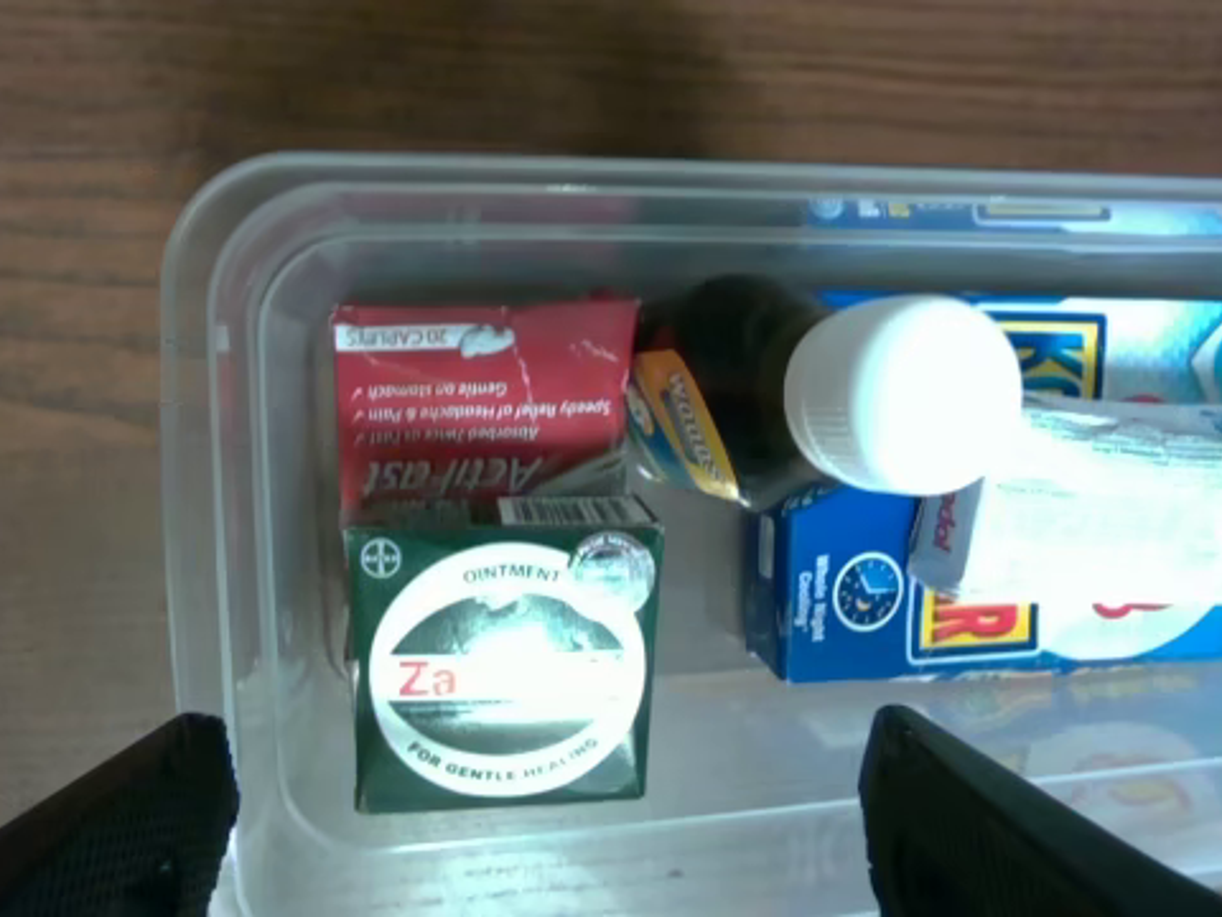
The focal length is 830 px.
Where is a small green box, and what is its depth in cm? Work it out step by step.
Pixel: (507, 584)
Endpoints: (501, 500), (515, 803)
Apparent size = sqrt((515 - 501)^2 + (803 - 500)^2) = 303 px
Real size: about 6.4 cm
Depth = focal length * real size / apparent size = 830 * 6.4 / 303 = 17.5 cm
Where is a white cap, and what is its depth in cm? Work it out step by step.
Pixel: (905, 393)
Endpoints: (903, 296), (903, 492)
Apparent size = 492 - 296 = 196 px
Real size: about 2.9 cm
Depth = focal length * real size / apparent size = 830 * 2.9 / 196 = 12.3 cm
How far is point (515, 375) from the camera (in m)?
0.18
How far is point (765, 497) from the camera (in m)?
0.16
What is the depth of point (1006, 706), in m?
0.26
